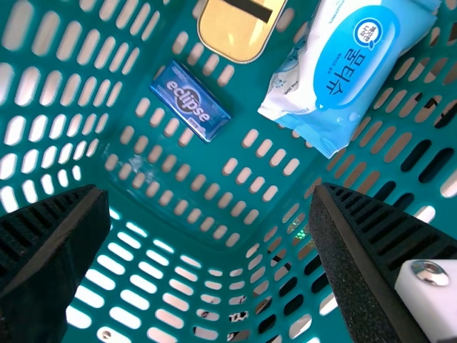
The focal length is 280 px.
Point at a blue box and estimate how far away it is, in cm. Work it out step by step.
Location: (190, 101)
Endpoints: (161, 72), (218, 129)
Apparent size = sqrt((218 - 161)^2 + (129 - 72)^2) = 81 px
Physical size ≈ 7.5 cm
Depth = focal length * physical size / apparent size = 280 * 7.5 / 81 = 25.9 cm
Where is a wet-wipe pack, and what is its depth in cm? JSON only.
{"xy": [349, 68], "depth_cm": 21.6}
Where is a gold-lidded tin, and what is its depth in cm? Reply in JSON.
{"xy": [238, 28], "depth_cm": 21.7}
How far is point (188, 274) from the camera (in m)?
0.290
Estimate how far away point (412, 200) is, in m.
0.165
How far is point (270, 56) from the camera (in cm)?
26.9
